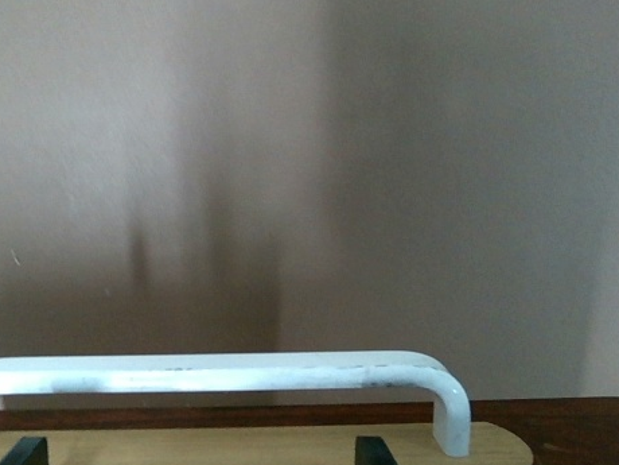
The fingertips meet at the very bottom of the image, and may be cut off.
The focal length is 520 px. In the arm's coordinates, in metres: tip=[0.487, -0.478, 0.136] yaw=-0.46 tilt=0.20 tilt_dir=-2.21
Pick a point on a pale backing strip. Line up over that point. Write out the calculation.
Pale backing strip: pixel (203, 457)
Spot straight below the gripper: (201, 451)
Error right in the picture ≈ 0.000 m
Error up in the picture ≈ -0.005 m
Picture right, in the arm's axes = (cos(yaw), sin(yaw)) = (cos(-0.46), sin(-0.46)) = (0.896, -0.444)
Picture up, in the arm's axes = (-sin(yaw), cos(yaw)) = (0.444, 0.896)
Move = error right × picture right + error up × picture up = 0.000 × (0.896, -0.444) + (-0.005) × (0.444, 0.896) = (-0.002, -0.004) m
Goal = tip + move = (0.487, -0.478) + (-0.002, -0.004) = (0.485, -0.482) m
Length of the move = √((-0.002)² + (-0.004)²) = 0.004 m
Lined up before moving (within 0.02 m)? 0.004 < 0.02, so yes
